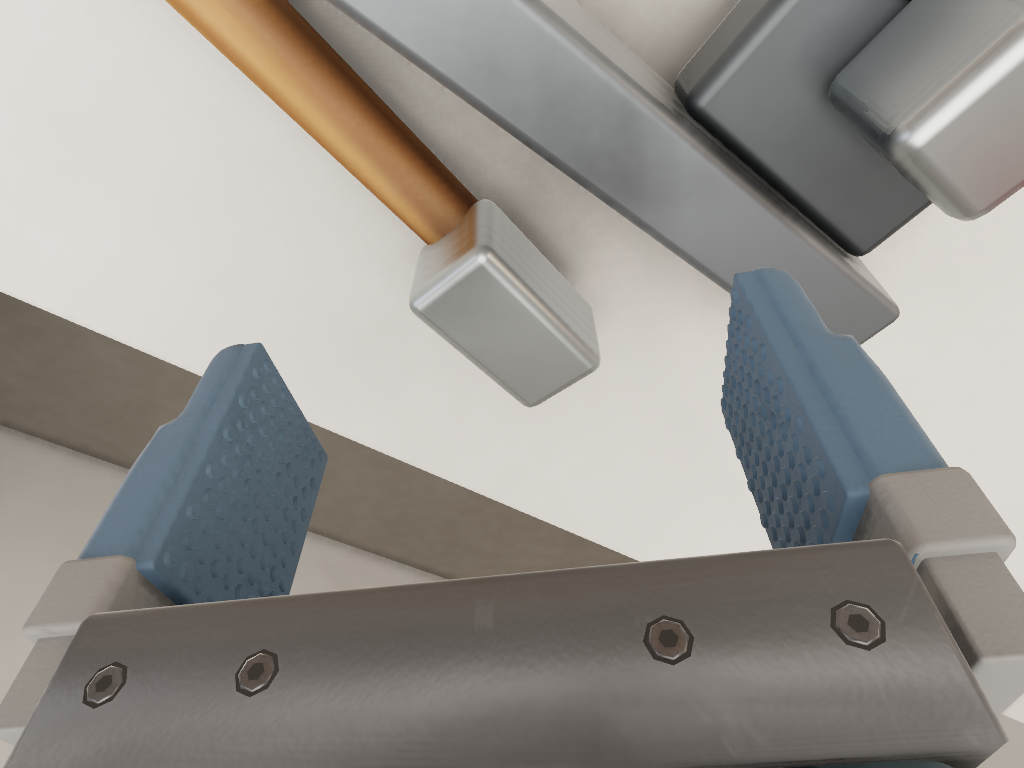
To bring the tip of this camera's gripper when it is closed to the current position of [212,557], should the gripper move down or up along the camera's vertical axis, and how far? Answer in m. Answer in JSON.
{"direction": "down", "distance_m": 0.030}

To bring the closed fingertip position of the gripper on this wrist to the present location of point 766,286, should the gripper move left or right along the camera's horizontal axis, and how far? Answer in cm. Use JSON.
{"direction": "right", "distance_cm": 4.7}

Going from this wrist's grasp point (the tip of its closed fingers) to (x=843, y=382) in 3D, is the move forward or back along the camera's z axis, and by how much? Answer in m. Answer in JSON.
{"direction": "back", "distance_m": 0.044}

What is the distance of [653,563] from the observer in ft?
0.214

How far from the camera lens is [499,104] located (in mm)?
155

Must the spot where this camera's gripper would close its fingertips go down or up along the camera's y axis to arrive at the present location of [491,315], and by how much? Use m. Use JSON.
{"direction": "up", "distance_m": 0.021}

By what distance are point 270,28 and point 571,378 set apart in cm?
13.8

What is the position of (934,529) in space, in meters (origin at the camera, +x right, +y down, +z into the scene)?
(0.048, 0.017, 0.068)

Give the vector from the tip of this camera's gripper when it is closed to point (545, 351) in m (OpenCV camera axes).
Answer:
(0.013, -0.009, 0.072)

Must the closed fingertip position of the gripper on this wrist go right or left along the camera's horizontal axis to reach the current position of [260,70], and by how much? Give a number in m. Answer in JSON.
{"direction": "left", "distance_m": 0.070}

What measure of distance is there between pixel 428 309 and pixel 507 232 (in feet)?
0.122

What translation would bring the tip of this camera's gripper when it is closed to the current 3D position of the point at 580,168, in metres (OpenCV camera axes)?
(0.021, -0.058, 0.035)

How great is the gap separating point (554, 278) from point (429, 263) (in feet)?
0.148

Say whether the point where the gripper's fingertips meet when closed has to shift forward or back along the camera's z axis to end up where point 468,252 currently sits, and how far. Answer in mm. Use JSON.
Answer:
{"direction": "forward", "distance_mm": 50}

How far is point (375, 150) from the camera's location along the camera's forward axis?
0.185 metres

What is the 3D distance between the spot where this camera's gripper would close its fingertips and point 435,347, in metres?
0.154

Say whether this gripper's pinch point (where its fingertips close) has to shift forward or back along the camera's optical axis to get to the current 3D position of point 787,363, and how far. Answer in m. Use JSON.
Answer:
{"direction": "back", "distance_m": 0.038}

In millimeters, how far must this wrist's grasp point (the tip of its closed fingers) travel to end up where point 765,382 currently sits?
54

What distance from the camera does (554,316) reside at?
0.644 ft

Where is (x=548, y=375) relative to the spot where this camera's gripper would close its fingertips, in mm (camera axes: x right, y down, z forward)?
(15, -1, 80)
